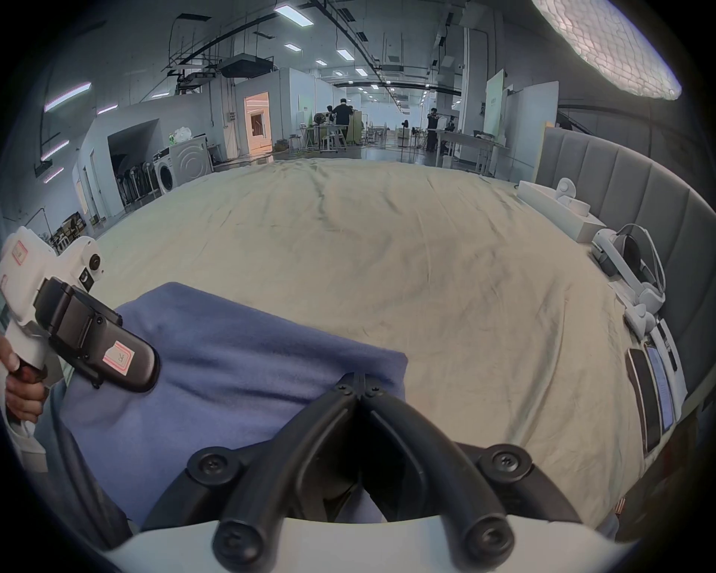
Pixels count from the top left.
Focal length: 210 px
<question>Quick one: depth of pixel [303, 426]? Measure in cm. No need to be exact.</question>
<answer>Roughly 6 cm from the viewpoint.</answer>
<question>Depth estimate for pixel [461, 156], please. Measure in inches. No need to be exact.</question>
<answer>Roughly 180 in.</answer>
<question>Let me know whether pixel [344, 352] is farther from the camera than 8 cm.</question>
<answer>Yes</answer>
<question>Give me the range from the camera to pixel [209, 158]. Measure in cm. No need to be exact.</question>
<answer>Somewhere near 199 cm.</answer>
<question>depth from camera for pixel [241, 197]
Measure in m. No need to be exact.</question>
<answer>Close to 0.46 m.</answer>
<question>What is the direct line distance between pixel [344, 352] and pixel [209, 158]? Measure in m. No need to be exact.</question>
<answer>That's roughly 3.18 m.</answer>
